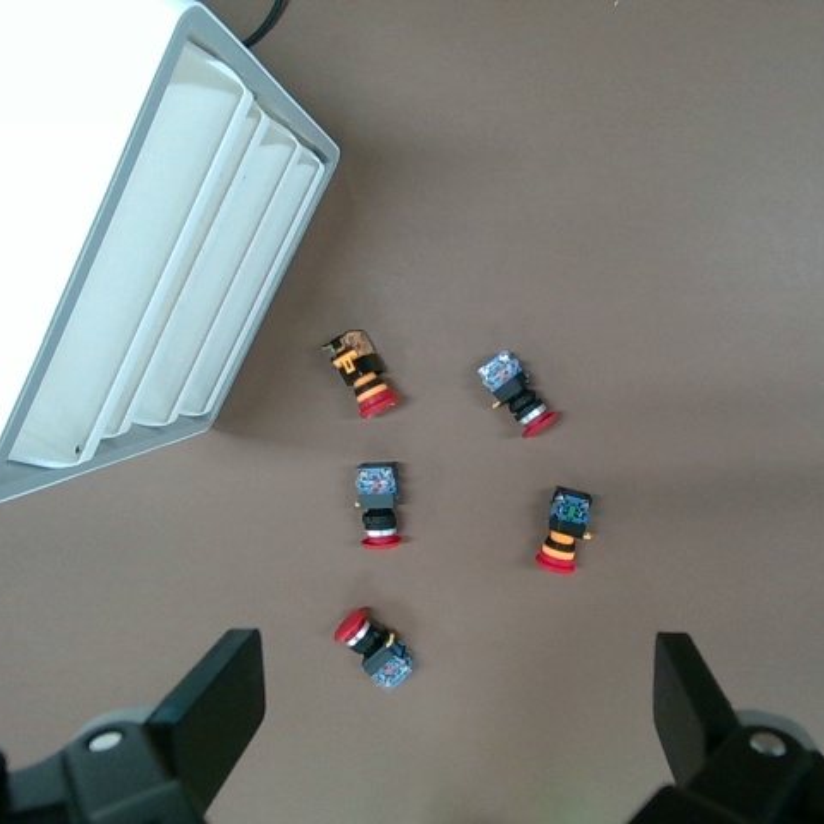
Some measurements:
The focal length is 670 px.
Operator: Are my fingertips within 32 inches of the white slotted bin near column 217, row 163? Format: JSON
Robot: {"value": true}
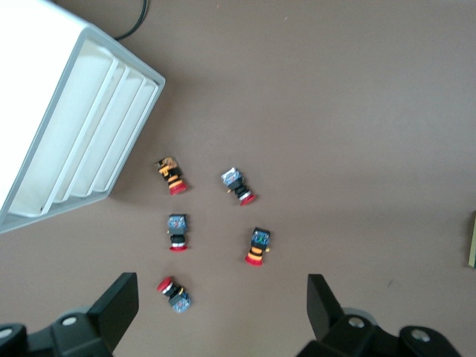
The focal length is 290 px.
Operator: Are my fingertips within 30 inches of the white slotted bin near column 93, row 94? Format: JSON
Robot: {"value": true}
